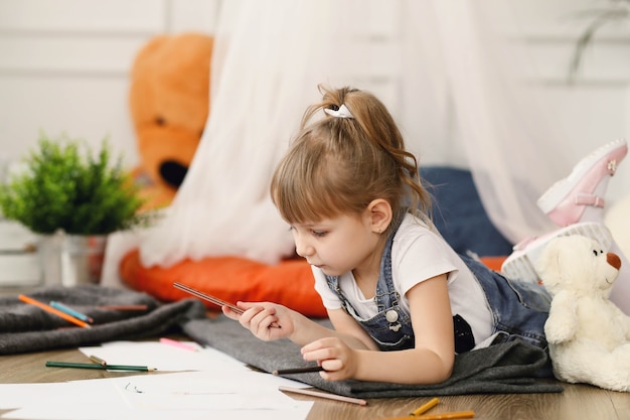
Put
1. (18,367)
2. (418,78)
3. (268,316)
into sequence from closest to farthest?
(268,316) < (18,367) < (418,78)

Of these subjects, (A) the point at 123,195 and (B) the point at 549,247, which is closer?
(B) the point at 549,247

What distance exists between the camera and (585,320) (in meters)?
1.36

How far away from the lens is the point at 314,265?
1254 mm

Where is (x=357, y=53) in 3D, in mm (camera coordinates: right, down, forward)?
(113, -413, 2193)

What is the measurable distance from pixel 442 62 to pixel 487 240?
1.92ft

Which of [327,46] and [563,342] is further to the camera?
[327,46]

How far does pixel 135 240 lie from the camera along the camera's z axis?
2428 millimetres

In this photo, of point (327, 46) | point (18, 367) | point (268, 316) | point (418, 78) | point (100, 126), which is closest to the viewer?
point (268, 316)

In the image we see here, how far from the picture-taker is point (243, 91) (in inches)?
87.0

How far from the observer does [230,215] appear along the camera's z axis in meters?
2.18

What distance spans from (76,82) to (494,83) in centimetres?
158

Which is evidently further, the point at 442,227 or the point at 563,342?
the point at 442,227

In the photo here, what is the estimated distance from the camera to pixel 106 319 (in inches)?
69.6

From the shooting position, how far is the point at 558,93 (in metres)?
2.96

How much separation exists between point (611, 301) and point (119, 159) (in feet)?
4.71

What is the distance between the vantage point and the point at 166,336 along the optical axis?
1.82 m

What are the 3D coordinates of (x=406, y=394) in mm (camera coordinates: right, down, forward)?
(130, 263, 1182)

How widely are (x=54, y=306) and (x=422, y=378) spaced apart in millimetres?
922

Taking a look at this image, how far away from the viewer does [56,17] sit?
3.06 metres

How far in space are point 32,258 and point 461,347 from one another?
173 cm

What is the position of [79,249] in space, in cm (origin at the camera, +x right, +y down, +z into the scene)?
(-66, 11, 230)

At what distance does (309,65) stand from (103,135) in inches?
47.9
